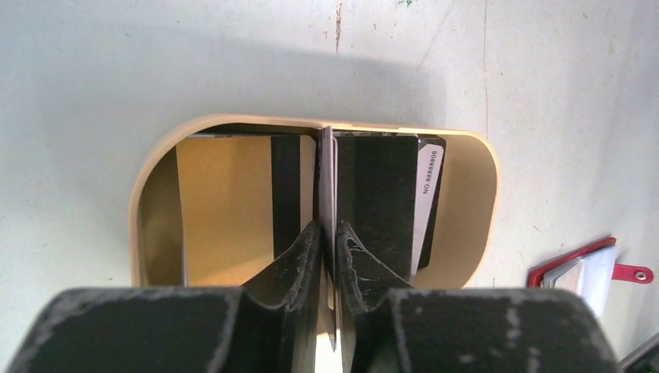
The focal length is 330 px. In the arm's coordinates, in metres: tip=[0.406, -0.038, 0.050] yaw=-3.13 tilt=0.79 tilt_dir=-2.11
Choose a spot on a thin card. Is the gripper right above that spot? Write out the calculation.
Thin card: pixel (327, 171)
Spot straight below the gripper: (293, 205)
Error right in the picture ≈ -0.001 m
Error up in the picture ≈ 0.025 m
Picture right, in the arm's axes = (cos(yaw), sin(yaw)) = (cos(-3.13), sin(-3.13)) = (-1.000, -0.012)
Picture up, in the arm's axes = (-sin(yaw), cos(yaw)) = (0.012, -1.000)
Move = error right · picture right + error up · picture up = -0.001 · (-1.000, -0.012) + 0.025 · (0.012, -1.000) = (0.001, -0.025) m
Target = tip + move = (0.406, -0.038) + (0.001, -0.025) = (0.407, -0.063) m
Distance to move = √(0.001² + (-0.025)²) = 0.025 m
Lined up (within 0.02 m)? 0.025 ≥ 0.02, so no
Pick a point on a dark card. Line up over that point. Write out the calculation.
Dark card: pixel (385, 194)
Spot straight below the gripper: (293, 205)
Error right in the picture ≈ 0.038 m
Error up in the picture ≈ 0.009 m
Picture right, in the arm's axes = (cos(yaw), sin(yaw)) = (cos(-3.13), sin(-3.13)) = (-1.000, -0.012)
Picture up, in the arm's axes = (-sin(yaw), cos(yaw)) = (0.012, -1.000)
Move = error right · picture right + error up · picture up = 0.038 · (-1.000, -0.012) + 0.009 · (0.012, -1.000) = (-0.038, -0.009) m
Target = tip + move = (0.406, -0.038) + (-0.038, -0.009) = (0.368, -0.047) m
Distance to move = √((-0.038)² + (-0.009)²) = 0.039 m
Lined up before the move (within 0.02 m)? 0.039 ≥ 0.02, so no
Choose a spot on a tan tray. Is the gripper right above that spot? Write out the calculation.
Tan tray: pixel (476, 194)
Spot straight below the gripper: (293, 205)
Error right in the picture ≈ 0.107 m
Error up in the picture ≈ 0.000 m
Picture right, in the arm's axes = (cos(yaw), sin(yaw)) = (cos(-3.13), sin(-3.13)) = (-1.000, -0.012)
Picture up, in the arm's axes = (-sin(yaw), cos(yaw)) = (0.012, -1.000)
Move = error right · picture right + error up · picture up = 0.107 · (-1.000, -0.012) + 0.000 · (0.012, -1.000) = (-0.107, -0.001) m
Target = tip + move = (0.406, -0.038) + (-0.107, -0.001) = (0.299, -0.039) m
Distance to move = √((-0.107)² + (-0.001)²) = 0.107 m
Lined up (within 0.02 m)? 0.107 ≥ 0.02, so no
